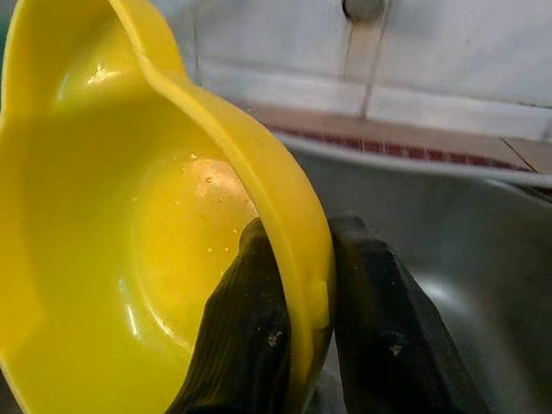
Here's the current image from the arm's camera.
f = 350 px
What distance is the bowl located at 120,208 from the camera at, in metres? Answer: 0.141 m
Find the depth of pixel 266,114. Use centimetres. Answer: 35.3 cm
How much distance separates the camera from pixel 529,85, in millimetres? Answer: 341 mm
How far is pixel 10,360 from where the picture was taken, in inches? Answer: 4.6 in
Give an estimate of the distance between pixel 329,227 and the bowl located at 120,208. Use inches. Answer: 3.8 in
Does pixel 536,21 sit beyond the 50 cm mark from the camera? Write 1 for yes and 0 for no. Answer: 0
